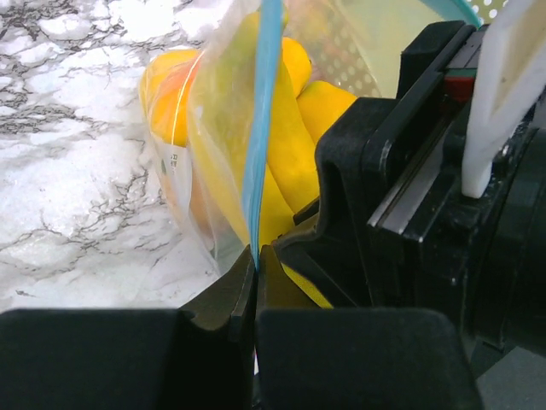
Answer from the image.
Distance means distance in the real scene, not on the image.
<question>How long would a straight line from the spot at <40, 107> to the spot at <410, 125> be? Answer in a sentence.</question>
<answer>The estimated distance from the spot at <410, 125> to the spot at <40, 107> is 32.3 cm.</answer>
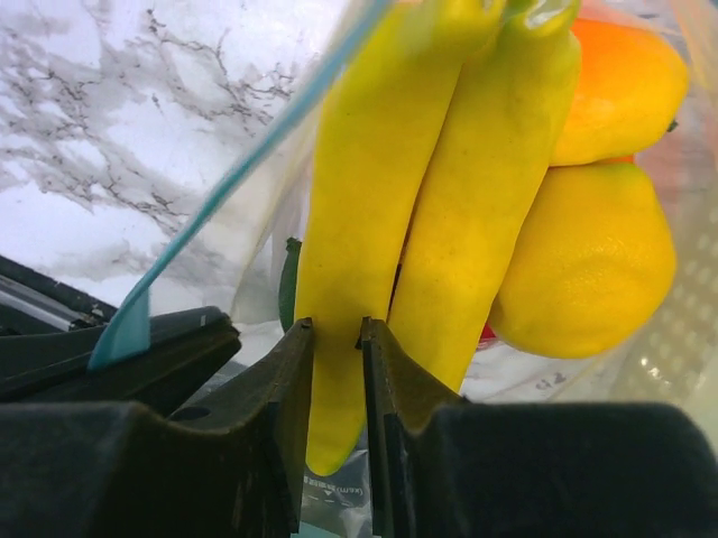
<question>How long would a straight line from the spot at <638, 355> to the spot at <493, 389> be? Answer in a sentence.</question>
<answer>The estimated distance from the spot at <493, 389> to the spot at <638, 355> is 9.3 cm.</answer>
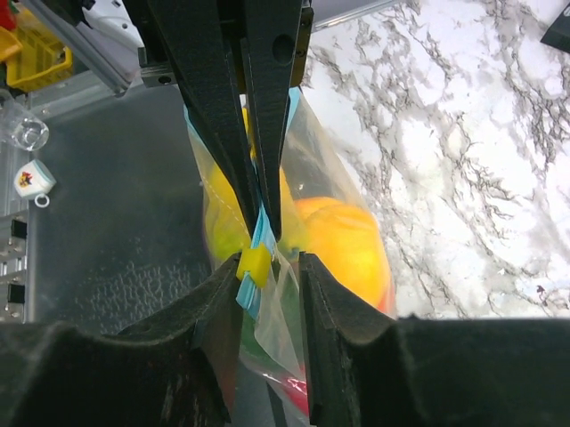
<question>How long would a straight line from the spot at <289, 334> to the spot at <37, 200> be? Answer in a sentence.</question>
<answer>The estimated distance from the spot at <37, 200> to the spot at <289, 334> is 66.2 cm.</answer>
